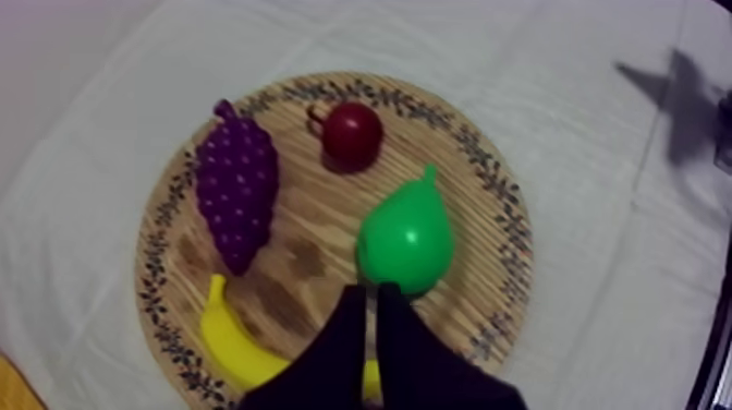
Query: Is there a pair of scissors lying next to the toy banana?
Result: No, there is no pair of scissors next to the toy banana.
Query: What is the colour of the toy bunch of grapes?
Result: The toy bunch of grapes is purple.
Query: Which one is more in the foreground, the spot at pixel (94, 241) or the spot at pixel (667, 361)? Answer in a sentence.
Result: In this photo, of the spot at pixel (94, 241) and the spot at pixel (667, 361), the one closer to the camera is the spot at pixel (667, 361).
Query: Depth reading at the pear seen at (406, 240)? Answer in a sentence.
Result: The pear seen at (406, 240) has a depth from the camera of 267 mm.
Query: Could you tell me how far apart the pear seen at (406, 240) and the spot at pixel (302, 142) really are? Answer in a sentence.
Result: A straight line from the pear seen at (406, 240) to the spot at pixel (302, 142) would be 153 mm long.
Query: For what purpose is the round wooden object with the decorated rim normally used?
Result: It is normally used for holding or serving food.
Query: Tell me the distance between the camera and the spot at pixel (632, 384). Answer in a sentence.
Result: The range from the camera to the spot at pixel (632, 384) is 270 mm.
